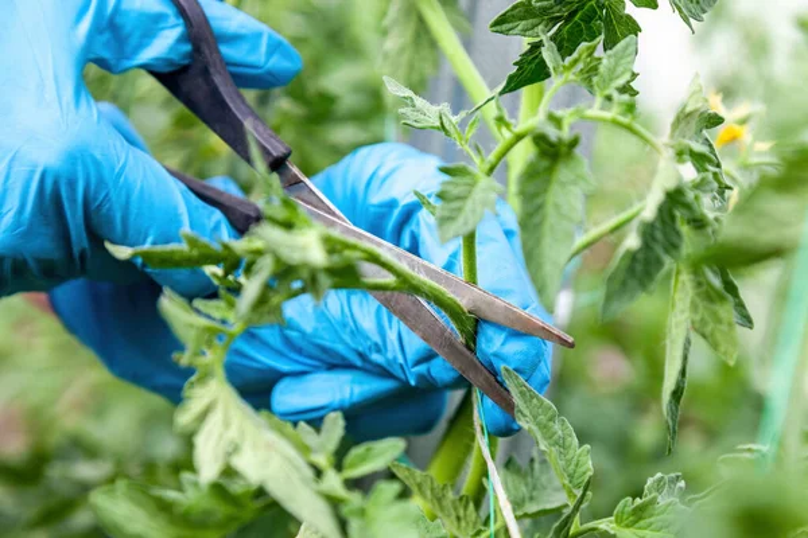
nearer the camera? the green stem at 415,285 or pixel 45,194 the green stem at 415,285
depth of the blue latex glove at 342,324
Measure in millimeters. around 484 mm
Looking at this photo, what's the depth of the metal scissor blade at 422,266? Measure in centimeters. around 39.6 cm
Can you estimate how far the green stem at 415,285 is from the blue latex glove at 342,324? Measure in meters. around 0.135 m
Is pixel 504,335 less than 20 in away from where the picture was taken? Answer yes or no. yes
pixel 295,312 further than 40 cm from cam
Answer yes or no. yes
